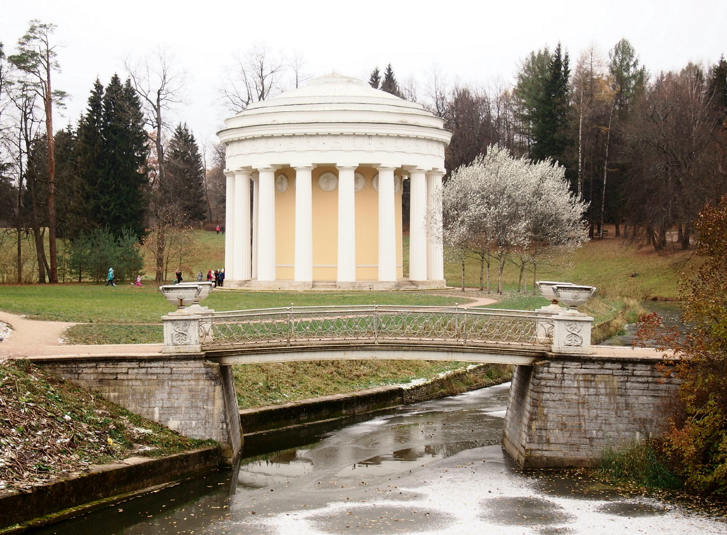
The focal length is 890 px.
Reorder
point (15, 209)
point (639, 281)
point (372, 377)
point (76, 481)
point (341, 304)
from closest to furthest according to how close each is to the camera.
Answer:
point (76, 481), point (372, 377), point (341, 304), point (639, 281), point (15, 209)

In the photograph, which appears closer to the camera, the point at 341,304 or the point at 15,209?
the point at 341,304

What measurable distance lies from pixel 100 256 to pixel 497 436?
119ft

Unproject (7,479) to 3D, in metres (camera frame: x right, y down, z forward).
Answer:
(-6.25, 3.72, 15.62)

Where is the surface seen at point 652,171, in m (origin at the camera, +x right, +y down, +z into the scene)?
(22.40, -7.41, 68.88)

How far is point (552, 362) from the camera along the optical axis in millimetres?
20406

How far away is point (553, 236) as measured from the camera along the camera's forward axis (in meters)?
51.1

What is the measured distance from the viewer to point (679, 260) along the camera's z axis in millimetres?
64438

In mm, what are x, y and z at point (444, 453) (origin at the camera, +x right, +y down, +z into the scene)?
(2021, 4645, 22219)

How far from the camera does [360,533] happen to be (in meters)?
15.9

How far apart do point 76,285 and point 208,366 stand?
33.7 m

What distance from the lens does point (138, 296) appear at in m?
43.0

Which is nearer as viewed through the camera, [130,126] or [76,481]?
[76,481]

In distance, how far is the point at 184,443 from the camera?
2006cm

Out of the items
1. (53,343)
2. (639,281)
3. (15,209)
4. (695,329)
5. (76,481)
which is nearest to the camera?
(76,481)

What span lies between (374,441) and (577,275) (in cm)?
4760

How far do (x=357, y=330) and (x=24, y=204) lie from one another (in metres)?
51.9

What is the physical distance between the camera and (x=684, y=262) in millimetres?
62750

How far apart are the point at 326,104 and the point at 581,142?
114 ft

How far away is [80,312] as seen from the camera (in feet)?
107

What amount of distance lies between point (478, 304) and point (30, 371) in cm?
2300

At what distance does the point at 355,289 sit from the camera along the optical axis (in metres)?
49.0

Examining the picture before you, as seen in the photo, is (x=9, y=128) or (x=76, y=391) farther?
(x=9, y=128)
